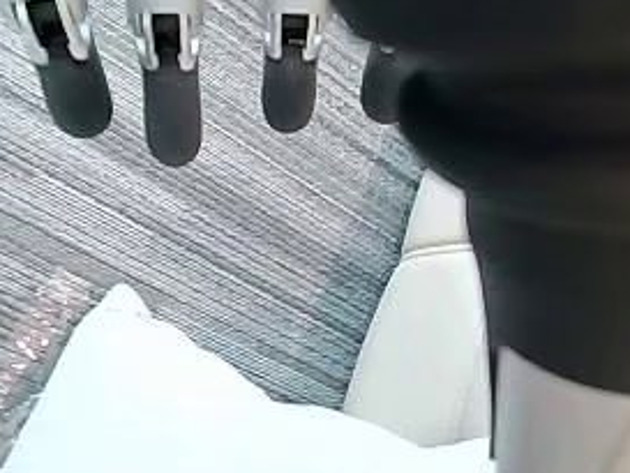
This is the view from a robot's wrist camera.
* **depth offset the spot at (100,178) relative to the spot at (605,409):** 538 mm
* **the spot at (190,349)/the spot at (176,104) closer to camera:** the spot at (176,104)
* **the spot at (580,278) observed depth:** 58 mm
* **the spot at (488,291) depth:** 68 mm
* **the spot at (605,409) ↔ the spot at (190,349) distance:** 506 mm
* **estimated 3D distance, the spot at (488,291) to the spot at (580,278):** 11 mm
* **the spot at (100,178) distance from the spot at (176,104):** 451 mm
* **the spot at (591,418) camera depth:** 63 mm
